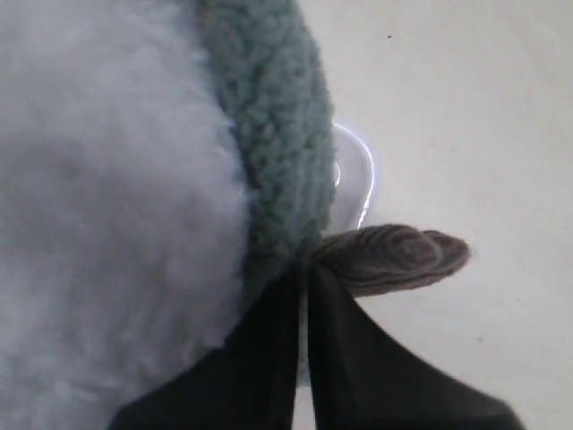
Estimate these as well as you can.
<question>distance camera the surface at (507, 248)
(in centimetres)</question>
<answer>25.5 cm</answer>
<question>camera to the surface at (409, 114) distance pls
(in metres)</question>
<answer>0.239 m</answer>
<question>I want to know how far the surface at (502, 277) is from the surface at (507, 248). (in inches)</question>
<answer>0.7 in</answer>
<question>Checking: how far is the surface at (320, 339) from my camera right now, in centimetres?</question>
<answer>9.1 cm</answer>
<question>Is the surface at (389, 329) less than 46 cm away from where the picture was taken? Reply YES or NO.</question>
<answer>YES</answer>
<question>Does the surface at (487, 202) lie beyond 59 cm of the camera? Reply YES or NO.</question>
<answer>NO</answer>
